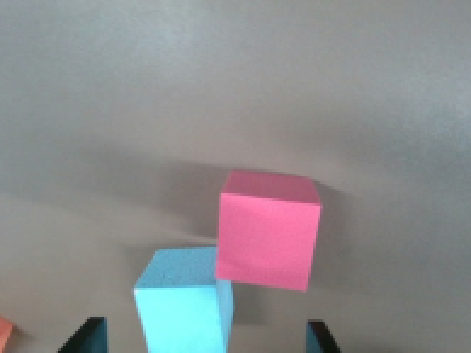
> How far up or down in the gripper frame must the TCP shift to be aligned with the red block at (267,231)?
up by 0.046 m
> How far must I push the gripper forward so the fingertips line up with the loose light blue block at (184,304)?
0.069 m
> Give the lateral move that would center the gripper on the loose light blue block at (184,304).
left by 0.020 m
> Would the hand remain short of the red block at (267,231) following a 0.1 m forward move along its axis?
no
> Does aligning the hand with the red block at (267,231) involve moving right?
yes
